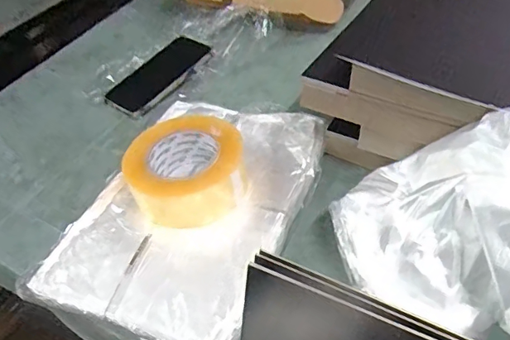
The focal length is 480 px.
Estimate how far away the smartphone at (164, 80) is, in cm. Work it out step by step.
Edges: (118, 110), (204, 43)
Real span parallel to the image plane ≈ 16.1 cm
Span in the image = sqrt((204 - 118)^2 + (110 - 43)^2) = 109 px
Depth = focal length * real span / span in the image = 480 * 16.1 / 109 = 70.9 cm
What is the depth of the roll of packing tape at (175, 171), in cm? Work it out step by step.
Edges: (120, 170), (243, 170)
Real span parallel to the image plane ≈ 13.6 cm
Span in the image = 243 - 120 = 123 px
Depth = focal length * real span / span in the image = 480 * 13.6 / 123 = 53.1 cm
